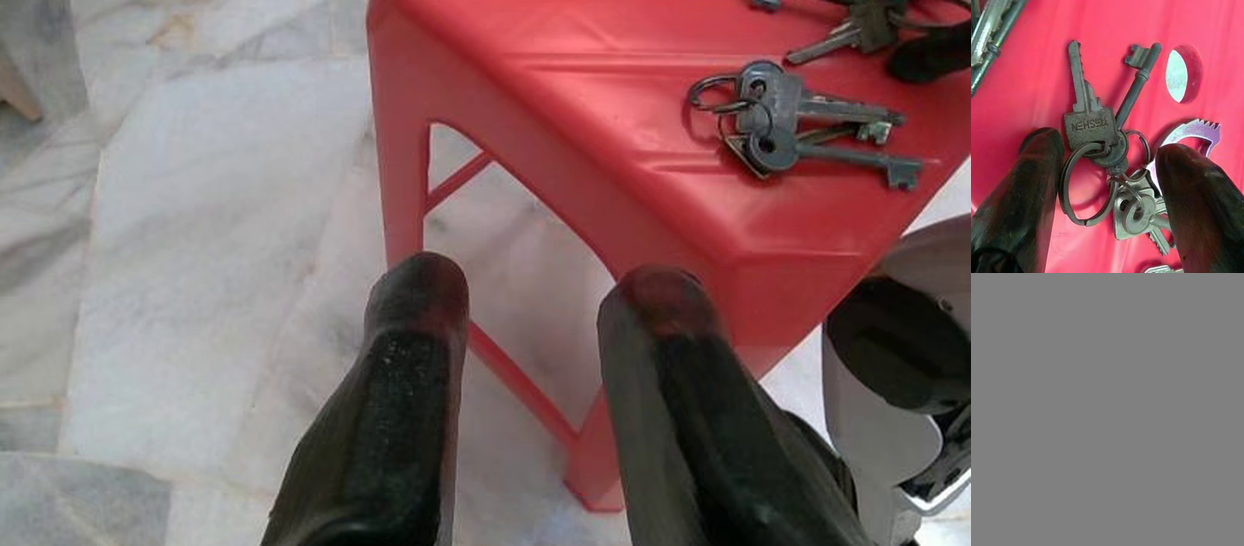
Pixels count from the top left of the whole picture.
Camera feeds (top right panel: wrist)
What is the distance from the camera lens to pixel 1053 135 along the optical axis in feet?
0.328

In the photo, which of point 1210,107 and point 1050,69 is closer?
point 1050,69

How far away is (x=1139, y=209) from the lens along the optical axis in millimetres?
124

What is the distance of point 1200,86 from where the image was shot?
0.494 feet

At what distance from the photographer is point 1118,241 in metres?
0.128

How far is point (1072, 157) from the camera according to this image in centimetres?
10.1

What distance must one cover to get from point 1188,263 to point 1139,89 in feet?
0.242

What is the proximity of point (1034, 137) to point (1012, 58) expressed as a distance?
30 mm

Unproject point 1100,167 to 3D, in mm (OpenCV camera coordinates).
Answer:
(-3, 14, 119)

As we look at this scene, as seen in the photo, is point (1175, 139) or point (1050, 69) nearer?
point (1050, 69)

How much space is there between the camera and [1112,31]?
0.375 ft

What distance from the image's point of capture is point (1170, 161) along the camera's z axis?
9.5 cm

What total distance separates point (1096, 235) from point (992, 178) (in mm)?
58

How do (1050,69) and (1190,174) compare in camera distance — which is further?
(1050,69)

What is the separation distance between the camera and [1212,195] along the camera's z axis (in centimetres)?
6.7

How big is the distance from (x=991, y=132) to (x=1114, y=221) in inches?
2.73

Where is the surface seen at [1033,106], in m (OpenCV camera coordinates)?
(-0.029, -0.012, 0.100)
